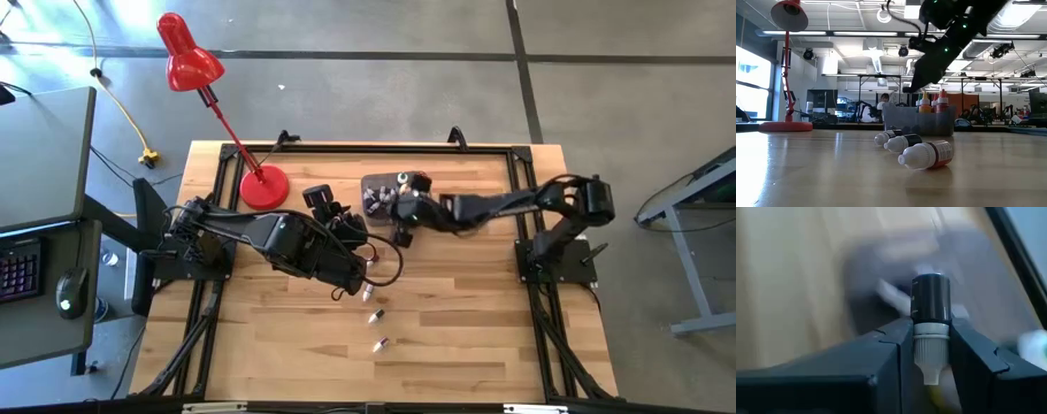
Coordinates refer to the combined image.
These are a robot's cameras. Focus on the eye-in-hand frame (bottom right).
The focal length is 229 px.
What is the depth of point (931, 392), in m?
0.199
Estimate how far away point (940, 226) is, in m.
0.313
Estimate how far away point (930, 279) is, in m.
0.103
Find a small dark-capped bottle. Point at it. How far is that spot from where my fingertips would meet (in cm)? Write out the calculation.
Where the fingertips would meet: pixel (933, 325), depth ~ 10.9 cm
Small dark-capped bottle: pixel (931, 319), depth ~ 9.5 cm
Ahead = object depth - fingertip depth = 9.5 - 10.9 = -1.4 cm
Right of the fingertips ~ -0.2 cm
Down from the fingertips ~ -0.5 cm
Straight-line distance = sqrt(ahead**2 + right**2 + down**2) = sqrt((-1.4)**2 + (-0.2)**2 + (-0.5)**2) = 1.5 cm
